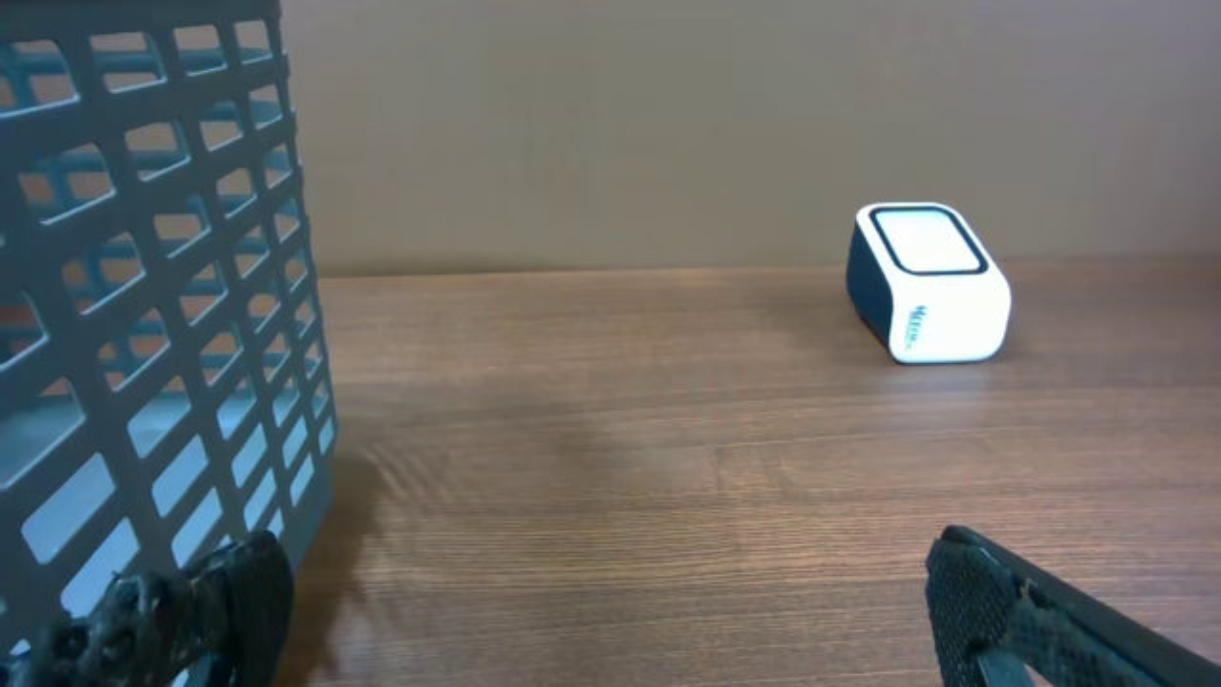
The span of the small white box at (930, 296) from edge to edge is 0.117 m.
